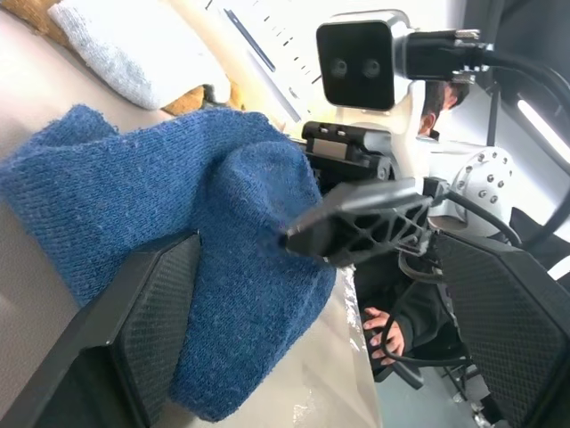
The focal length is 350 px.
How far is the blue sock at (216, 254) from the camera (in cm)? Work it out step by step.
True span ≈ 9.3 cm
Opposite edges: (72, 109), (298, 336)
Apparent span = sqrt((298 - 72)^2 + (336 - 109)^2) = 320 px
Depth = focal length * true span / apparent span = 350 * 9.3 / 320 = 10.2 cm
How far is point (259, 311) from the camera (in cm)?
9.7
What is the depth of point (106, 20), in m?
0.188
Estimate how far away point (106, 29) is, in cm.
18.2
